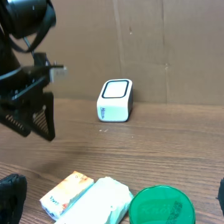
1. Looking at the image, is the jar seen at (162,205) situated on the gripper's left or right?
right
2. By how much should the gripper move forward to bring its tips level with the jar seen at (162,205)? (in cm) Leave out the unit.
7.5
